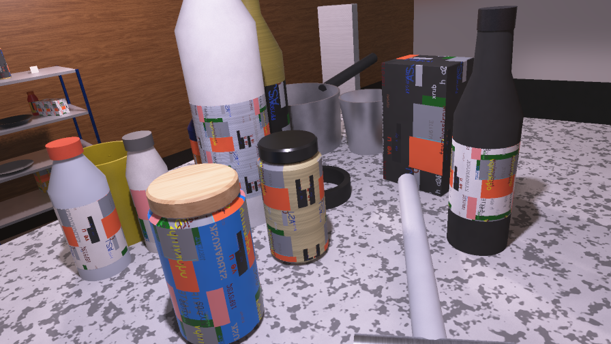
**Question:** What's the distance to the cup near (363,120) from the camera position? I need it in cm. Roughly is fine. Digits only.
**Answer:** 65

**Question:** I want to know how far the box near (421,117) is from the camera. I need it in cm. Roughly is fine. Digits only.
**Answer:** 51

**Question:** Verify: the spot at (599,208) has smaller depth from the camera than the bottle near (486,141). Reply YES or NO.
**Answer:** NO

